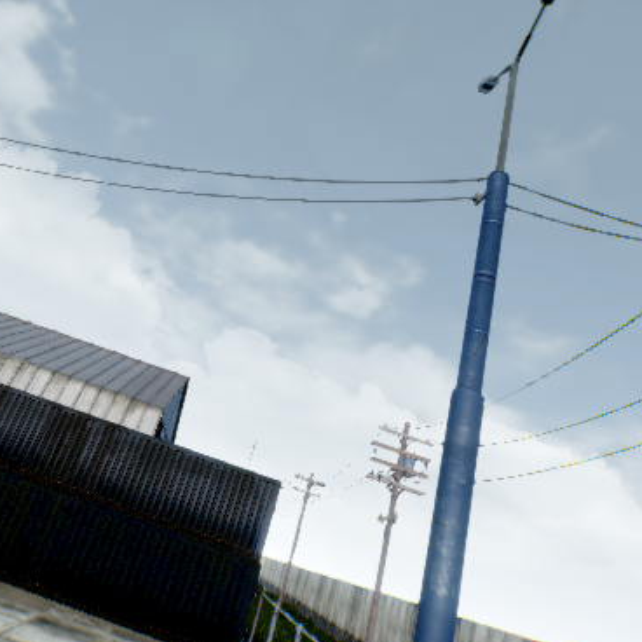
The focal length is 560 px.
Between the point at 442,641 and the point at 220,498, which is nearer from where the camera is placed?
the point at 442,641

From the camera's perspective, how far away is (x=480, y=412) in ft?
18.1

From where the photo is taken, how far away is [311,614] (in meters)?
49.2

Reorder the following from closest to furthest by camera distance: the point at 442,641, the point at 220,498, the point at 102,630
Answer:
the point at 442,641
the point at 102,630
the point at 220,498

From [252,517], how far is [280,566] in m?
54.8

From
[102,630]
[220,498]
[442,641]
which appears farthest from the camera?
[220,498]

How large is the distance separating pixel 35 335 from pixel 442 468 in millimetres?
57407

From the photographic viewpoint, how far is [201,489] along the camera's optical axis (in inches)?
884

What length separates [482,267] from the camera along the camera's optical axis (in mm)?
6114

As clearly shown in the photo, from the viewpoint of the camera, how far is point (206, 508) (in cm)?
2227

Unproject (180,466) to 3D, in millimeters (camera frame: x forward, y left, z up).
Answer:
(22545, 5776, -5741)

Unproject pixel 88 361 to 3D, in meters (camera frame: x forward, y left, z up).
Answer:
(52.45, 22.84, -3.88)

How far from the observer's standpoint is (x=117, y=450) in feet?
72.7

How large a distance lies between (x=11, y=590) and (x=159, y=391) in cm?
3508

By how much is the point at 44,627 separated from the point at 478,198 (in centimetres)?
1481

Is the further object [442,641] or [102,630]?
[102,630]

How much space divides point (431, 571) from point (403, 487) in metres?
19.1

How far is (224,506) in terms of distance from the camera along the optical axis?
2243cm

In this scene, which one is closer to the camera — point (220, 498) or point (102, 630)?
point (102, 630)

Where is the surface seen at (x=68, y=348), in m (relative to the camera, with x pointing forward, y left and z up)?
(54.59, 25.88, -2.66)

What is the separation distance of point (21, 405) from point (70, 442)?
8.43 feet

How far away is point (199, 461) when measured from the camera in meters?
22.8

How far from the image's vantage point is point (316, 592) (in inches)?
1970
